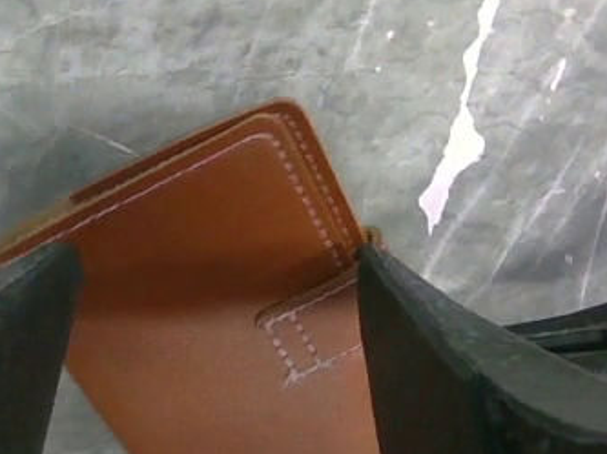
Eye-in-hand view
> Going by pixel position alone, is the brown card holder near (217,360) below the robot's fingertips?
Yes
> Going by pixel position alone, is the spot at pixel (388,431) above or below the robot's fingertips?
Below
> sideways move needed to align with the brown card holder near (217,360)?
Left by 7 millimetres
